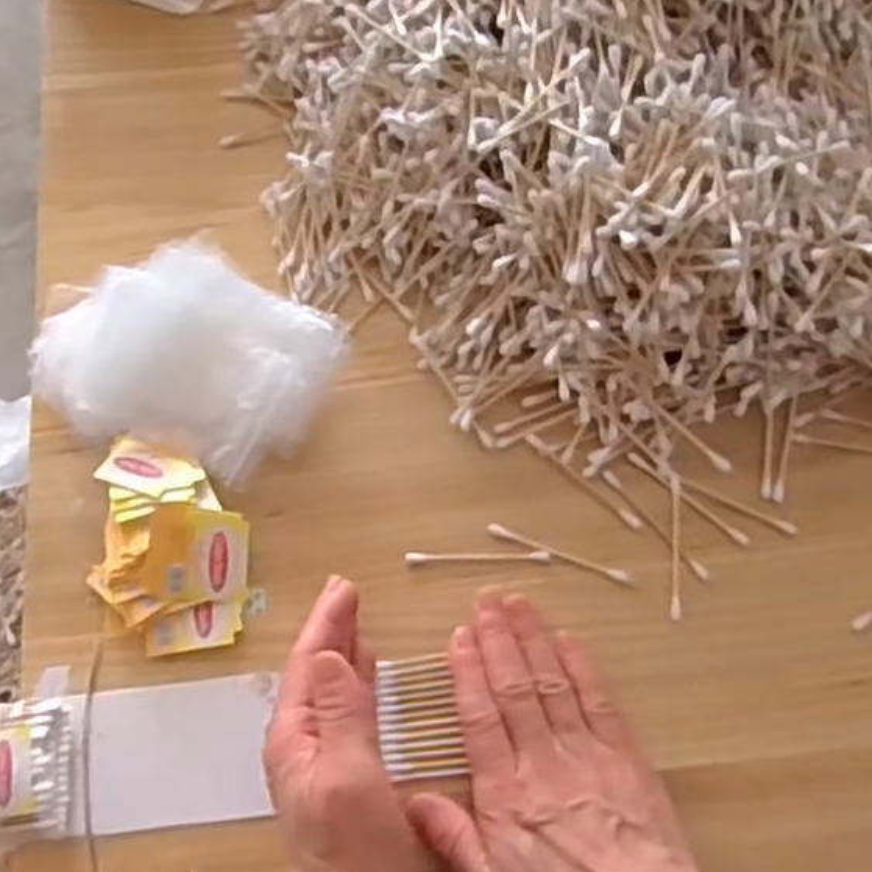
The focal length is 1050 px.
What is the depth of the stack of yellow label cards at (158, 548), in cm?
50.3
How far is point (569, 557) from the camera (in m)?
0.499
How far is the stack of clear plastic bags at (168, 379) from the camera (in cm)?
54.1
